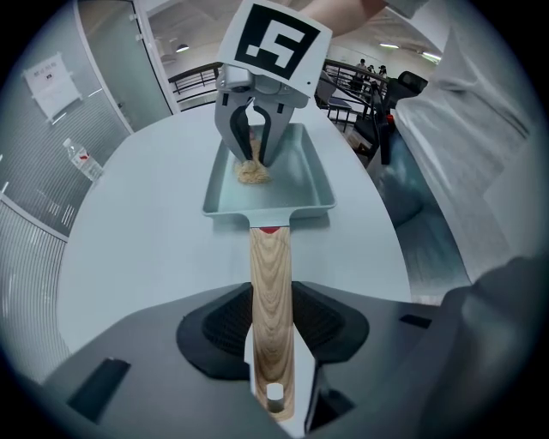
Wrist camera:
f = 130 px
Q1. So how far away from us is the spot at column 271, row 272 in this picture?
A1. 4.5 inches

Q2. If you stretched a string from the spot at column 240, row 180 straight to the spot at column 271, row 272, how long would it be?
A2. 6.1 inches

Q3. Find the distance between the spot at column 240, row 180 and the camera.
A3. 8.1 inches

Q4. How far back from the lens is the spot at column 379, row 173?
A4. 9.7 inches

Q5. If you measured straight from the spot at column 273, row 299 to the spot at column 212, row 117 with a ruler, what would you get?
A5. 19.9 inches

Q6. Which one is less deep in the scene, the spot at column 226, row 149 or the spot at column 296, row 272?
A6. The spot at column 296, row 272

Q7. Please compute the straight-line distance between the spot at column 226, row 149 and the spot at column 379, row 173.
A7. 13.8 inches

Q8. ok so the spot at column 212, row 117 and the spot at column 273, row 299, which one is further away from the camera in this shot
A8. The spot at column 212, row 117

